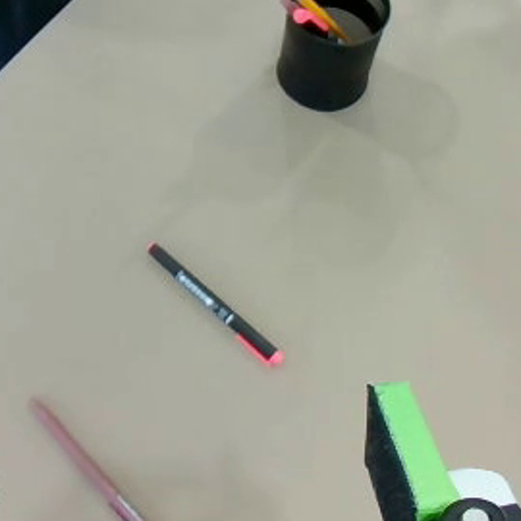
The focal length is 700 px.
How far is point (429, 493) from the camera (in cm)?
11.2
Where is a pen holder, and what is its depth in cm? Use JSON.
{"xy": [323, 72], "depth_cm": 54.9}
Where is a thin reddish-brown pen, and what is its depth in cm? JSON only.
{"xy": [82, 460], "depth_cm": 49.5}
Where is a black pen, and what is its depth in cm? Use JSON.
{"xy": [246, 332], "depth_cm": 52.0}
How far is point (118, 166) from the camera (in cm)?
58.7
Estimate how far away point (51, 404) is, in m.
0.52
